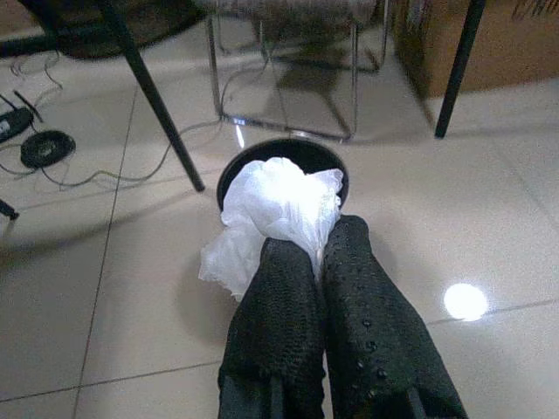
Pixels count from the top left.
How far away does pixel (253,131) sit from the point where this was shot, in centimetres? 114.2 cm
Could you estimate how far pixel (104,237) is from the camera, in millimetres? 972 mm
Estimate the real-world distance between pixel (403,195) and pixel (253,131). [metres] 0.508 m
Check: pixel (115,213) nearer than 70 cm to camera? no
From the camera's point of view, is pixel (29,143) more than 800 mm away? yes
